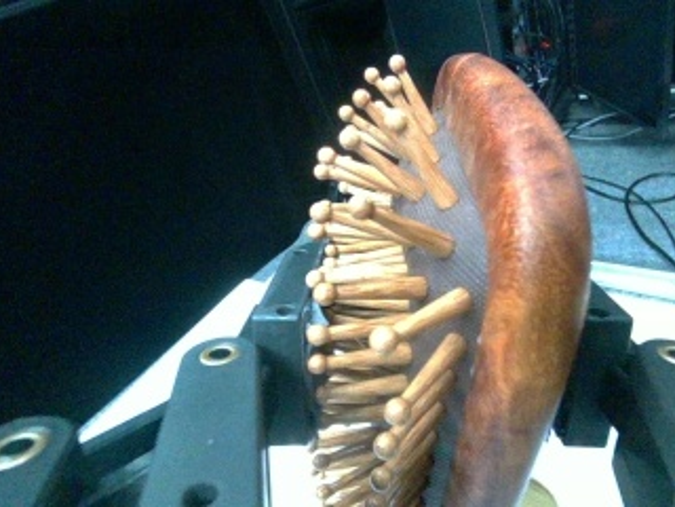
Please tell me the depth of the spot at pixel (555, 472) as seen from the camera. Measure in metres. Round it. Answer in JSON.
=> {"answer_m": 0.24}
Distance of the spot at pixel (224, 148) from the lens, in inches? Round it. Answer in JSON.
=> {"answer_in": 46}
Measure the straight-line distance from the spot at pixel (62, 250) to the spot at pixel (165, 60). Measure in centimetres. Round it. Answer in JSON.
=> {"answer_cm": 46}
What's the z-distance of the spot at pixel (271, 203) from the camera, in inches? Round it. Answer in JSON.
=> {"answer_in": 51}
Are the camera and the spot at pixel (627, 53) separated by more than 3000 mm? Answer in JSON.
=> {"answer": false}
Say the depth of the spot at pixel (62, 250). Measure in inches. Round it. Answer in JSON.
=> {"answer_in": 38}
